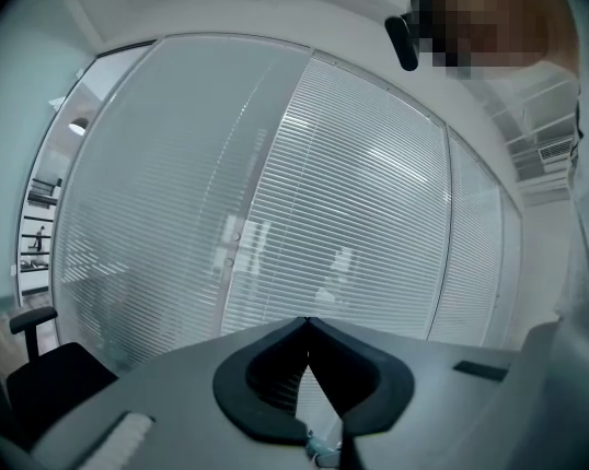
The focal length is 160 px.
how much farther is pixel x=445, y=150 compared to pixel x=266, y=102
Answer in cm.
15.3 centimetres

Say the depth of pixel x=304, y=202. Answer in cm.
63.7 centimetres

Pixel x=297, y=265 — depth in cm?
61.6 centimetres

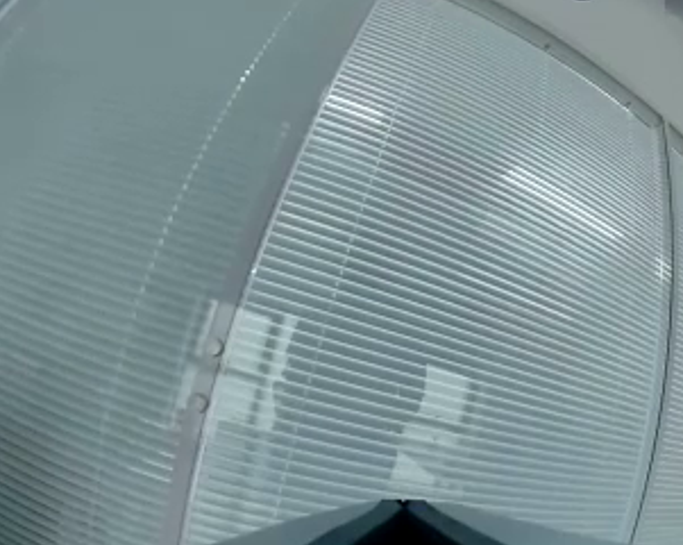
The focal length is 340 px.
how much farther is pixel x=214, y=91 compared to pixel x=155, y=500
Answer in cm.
22.2 centimetres

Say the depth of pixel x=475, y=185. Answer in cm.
72.4 centimetres

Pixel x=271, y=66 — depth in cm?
73.8 centimetres

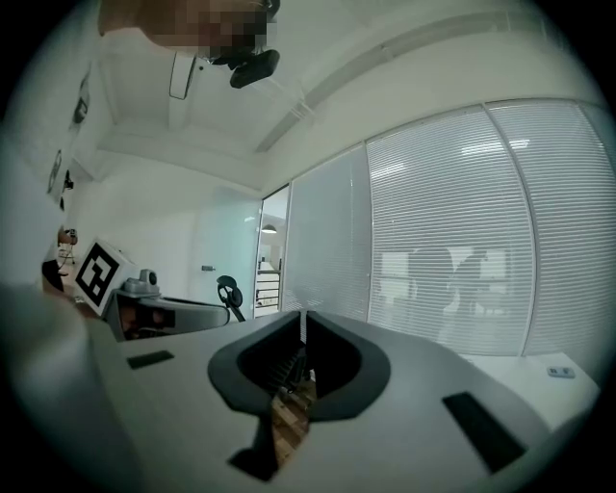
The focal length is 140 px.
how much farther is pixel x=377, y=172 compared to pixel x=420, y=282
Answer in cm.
30.2 centimetres

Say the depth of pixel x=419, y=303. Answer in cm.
72.2 centimetres

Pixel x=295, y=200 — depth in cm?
177.5 centimetres

